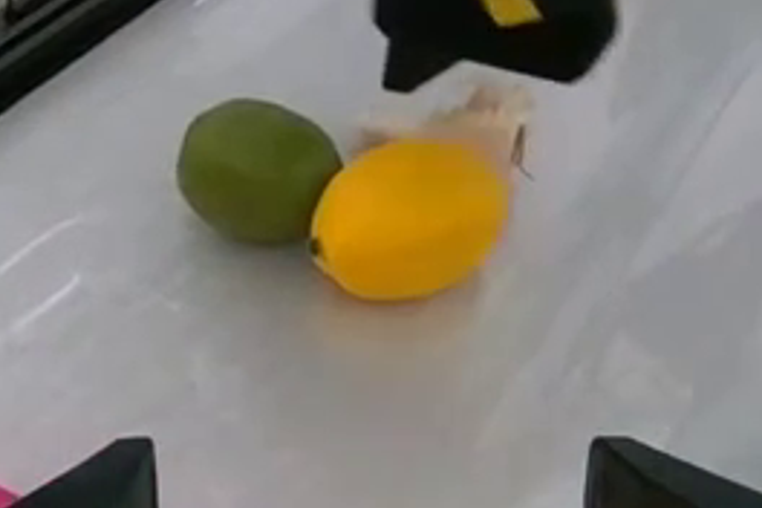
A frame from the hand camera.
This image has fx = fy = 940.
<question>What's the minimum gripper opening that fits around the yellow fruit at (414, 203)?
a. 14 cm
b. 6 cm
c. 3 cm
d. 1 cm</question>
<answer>b</answer>
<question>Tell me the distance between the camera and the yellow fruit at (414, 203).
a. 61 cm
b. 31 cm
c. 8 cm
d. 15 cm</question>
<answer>b</answer>
